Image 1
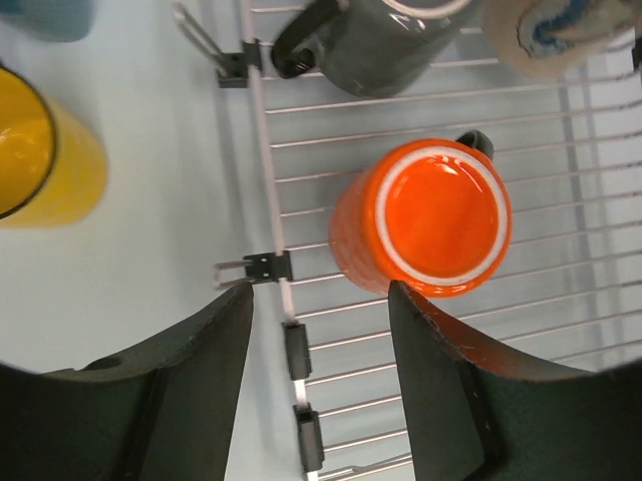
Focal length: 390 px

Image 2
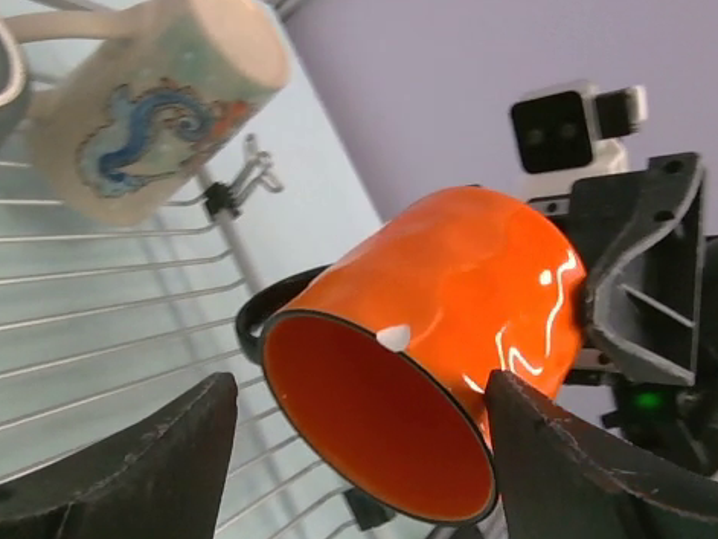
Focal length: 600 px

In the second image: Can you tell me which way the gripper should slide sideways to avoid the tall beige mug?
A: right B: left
A
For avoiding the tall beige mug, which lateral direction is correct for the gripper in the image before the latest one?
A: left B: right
A
